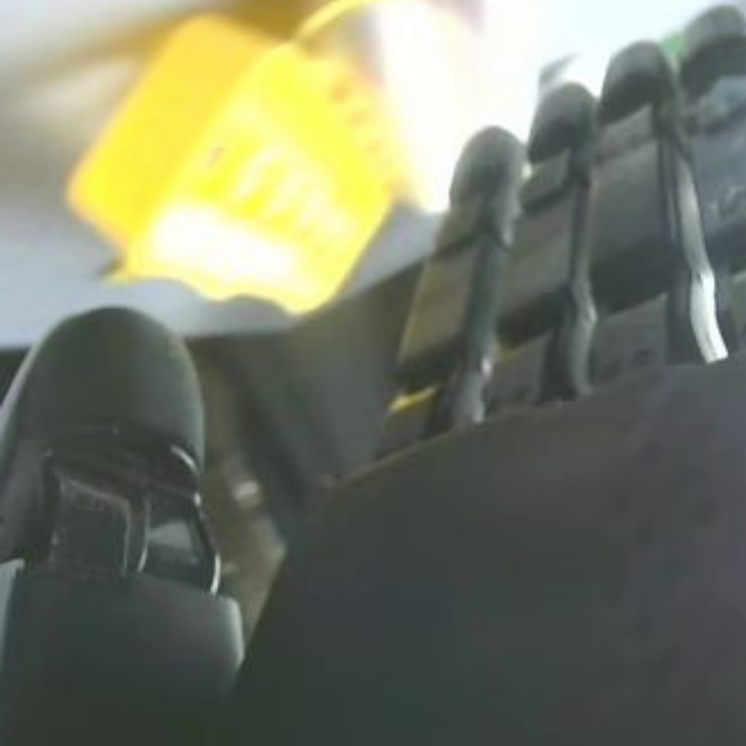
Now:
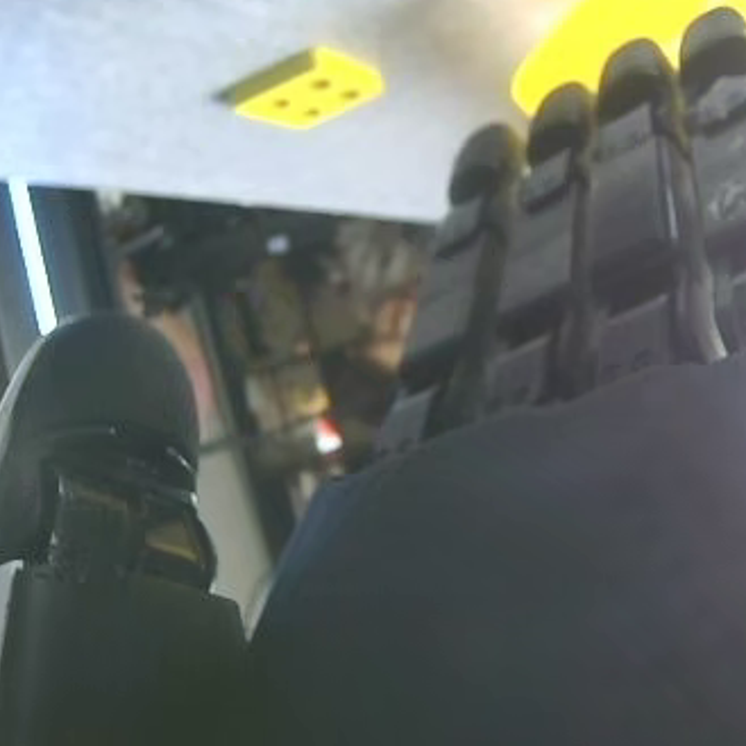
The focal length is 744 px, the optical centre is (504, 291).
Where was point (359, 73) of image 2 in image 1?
out of view
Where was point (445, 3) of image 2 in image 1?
out of view
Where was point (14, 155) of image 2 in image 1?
out of view
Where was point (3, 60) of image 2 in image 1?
out of view
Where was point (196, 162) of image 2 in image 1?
out of view
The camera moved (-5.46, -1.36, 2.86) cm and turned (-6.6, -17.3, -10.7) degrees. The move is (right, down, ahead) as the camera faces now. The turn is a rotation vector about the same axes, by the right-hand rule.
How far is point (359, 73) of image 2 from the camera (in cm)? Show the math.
Match in image 1: out of view, so can't triangulate
Depth by eye ~ 26.6 cm
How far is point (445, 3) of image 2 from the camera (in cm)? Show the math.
Match in image 1: out of view, so can't triangulate
Depth by eye ~ 24.1 cm
